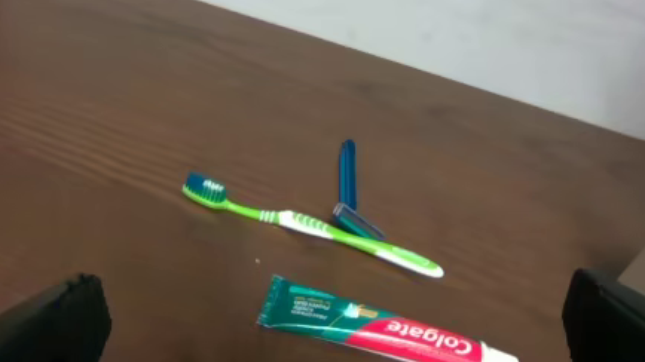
Distance from the jaw tips to the toothpaste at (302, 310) along the approach axis, in centimeters? A rough figure will do. 12 centimeters.
If I'm looking through this camera, how far away is the toothbrush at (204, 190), in centimeters? A rough figure will do. 33 centimeters.
In the wrist view, how should the gripper be shifted to sit in line with the toothpaste, in centimeters? A rough figure will do. 1 centimeter to the left, 14 centimeters down.
Does the end effector have to travel left to line up with the toothbrush? Yep.
